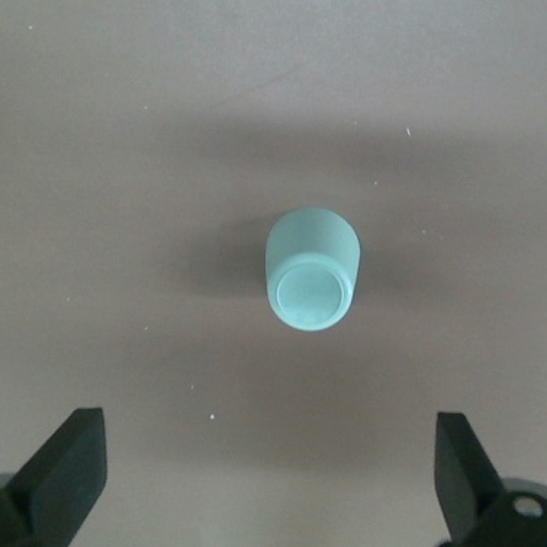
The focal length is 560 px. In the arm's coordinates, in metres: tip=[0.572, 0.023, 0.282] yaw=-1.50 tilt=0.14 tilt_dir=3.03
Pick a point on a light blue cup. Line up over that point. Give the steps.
Light blue cup: at (312, 247)
Spot straight below the gripper: (305, 205)
Gap right in the image ≈ 0.007 m
Gap up in the image ≈ -0.014 m
Image right, in the arm's axes = (cos(yaw), sin(yaw)) = (cos(-1.50), sin(-1.50)) = (0.071, -0.997)
Image up, in the arm's axes = (-sin(yaw), cos(yaw)) = (0.997, 0.071)
Move = gap right × image right + gap up × image up = 0.007 × (0.071, -0.997) + (-0.014) × (0.997, 0.071) = (-0.013, -0.008) m
Target = tip + move = (0.572, 0.023) + (-0.013, -0.008) = (0.559, 0.015) m
Distance to move = √((-0.013)² + (-0.008)²) = 0.015 m
Already lined up (within 0.02 m)? 0.015 < 0.02, so yes
